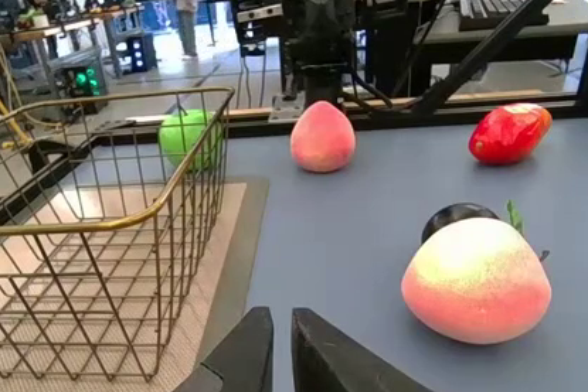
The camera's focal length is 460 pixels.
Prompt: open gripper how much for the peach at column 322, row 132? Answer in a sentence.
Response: Edge to edge, the peach at column 322, row 132 spans 7.9 cm.

